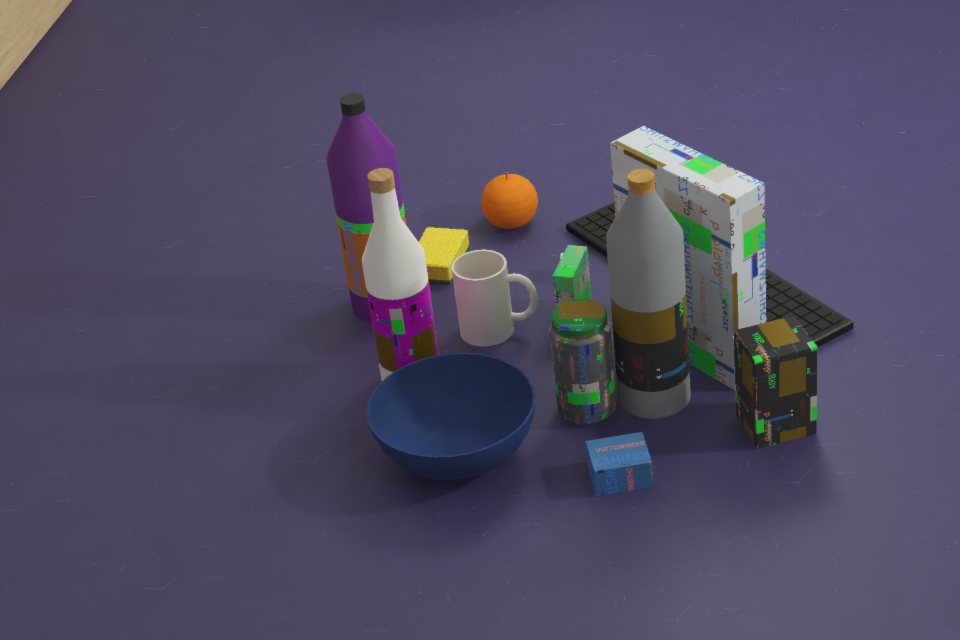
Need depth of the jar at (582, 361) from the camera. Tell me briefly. The distance between the lens and the jar at (582, 361) is 2.10m.
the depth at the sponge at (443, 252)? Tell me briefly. The sponge at (443, 252) appears at a camera distance of 2.45m.
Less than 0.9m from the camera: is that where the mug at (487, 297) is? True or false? False.
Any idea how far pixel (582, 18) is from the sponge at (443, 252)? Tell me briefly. From pixel (582, 18) to the sponge at (443, 252) it is 0.78m.
